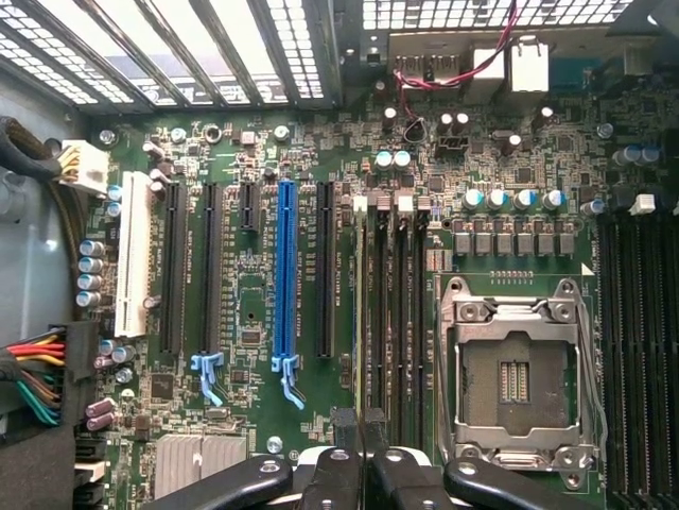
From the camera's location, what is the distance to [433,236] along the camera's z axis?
0.219 m

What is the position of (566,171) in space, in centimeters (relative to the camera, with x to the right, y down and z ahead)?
(11.9, -4.6, 21.7)

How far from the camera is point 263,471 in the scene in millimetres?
87

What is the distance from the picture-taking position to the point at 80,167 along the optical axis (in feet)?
0.694

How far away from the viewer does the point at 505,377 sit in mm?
208

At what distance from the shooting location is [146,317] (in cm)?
22.4

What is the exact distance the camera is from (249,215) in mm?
218

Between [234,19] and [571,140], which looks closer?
[234,19]

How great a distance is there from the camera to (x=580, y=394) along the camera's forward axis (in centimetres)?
20.6

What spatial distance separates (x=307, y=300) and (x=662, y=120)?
0.208m

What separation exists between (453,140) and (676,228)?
0.119 metres

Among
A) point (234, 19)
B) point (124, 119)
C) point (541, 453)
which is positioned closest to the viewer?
point (234, 19)

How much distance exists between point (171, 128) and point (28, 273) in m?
0.105

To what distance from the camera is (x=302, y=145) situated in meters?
0.228

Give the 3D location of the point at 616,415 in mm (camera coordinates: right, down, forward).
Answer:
(137, 77, 203)

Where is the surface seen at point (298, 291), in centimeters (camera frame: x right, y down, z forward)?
(-2.1, 1.7, 22.1)

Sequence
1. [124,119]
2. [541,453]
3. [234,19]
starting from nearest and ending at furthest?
[234,19]
[541,453]
[124,119]

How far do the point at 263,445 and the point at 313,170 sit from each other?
0.484 ft

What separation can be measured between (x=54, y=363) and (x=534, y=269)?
242 millimetres

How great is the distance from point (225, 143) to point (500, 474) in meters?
0.205

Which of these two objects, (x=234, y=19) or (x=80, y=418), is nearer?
(x=234, y=19)

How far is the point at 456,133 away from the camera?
0.720ft
